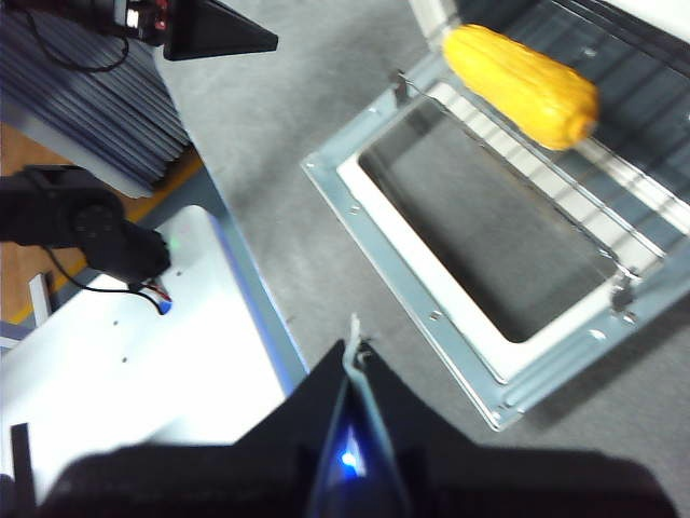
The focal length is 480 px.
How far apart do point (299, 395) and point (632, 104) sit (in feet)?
1.28

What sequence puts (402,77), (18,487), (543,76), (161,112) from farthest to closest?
(161,112)
(18,487)
(402,77)
(543,76)

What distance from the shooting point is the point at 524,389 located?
31.0cm

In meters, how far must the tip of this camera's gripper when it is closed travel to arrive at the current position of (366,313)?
0.29

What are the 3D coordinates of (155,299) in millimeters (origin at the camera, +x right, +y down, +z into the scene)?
(-213, 45, 525)

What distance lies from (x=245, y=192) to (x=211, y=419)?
238 mm

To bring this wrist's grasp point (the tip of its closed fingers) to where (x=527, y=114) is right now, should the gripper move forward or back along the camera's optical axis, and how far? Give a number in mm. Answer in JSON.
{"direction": "forward", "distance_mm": 164}

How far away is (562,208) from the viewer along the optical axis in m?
0.37

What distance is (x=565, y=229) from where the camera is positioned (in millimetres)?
372

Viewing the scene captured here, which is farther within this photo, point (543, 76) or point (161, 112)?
point (161, 112)

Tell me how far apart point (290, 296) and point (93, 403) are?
0.819 feet

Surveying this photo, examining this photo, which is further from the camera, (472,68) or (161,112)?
(161,112)

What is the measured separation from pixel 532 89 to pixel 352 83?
27.6 cm

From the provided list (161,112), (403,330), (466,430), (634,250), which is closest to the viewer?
(634,250)

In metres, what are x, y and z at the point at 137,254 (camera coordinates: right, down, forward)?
(-0.222, -0.003, 0.502)

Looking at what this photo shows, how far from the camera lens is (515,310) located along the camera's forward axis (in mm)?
366

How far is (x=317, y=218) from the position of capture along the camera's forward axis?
18.92 inches

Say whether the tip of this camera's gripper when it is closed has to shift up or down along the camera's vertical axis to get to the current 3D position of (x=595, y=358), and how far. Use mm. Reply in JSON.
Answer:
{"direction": "down", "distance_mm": 36}

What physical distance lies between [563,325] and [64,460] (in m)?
0.50

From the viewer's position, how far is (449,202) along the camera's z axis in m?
0.42

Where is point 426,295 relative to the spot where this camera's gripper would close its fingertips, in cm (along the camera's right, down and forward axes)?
(5.5, 0.3, 23.5)

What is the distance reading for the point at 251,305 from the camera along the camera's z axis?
48.0 centimetres

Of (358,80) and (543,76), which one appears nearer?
(543,76)

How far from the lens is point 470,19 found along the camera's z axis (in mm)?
410

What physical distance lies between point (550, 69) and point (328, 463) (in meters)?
0.28

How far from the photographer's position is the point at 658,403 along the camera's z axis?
306 mm

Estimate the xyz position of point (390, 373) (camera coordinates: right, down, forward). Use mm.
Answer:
(8, 26, 107)
